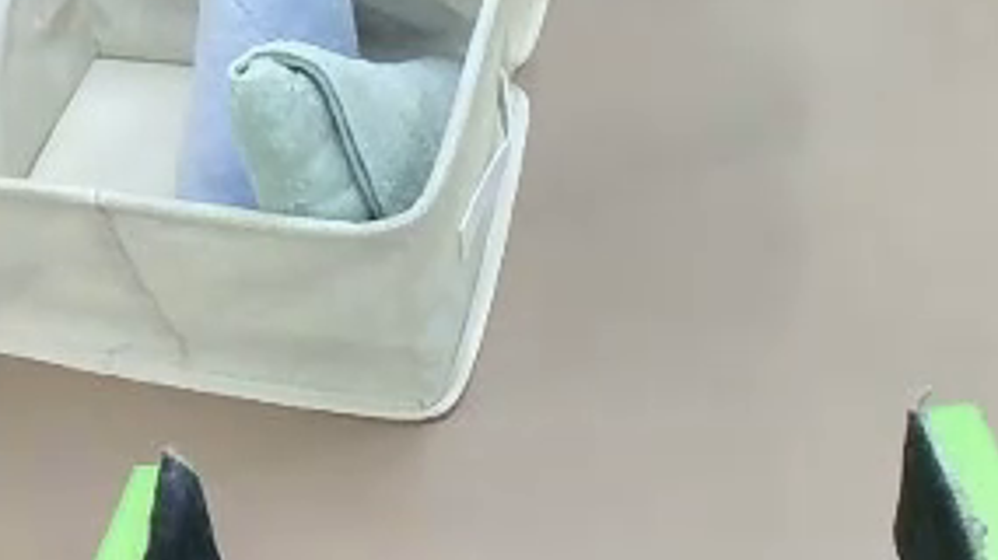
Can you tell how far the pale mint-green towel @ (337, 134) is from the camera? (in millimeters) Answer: Approximately 487 mm
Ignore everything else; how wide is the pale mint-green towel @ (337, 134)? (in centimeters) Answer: Approximately 6.5 cm
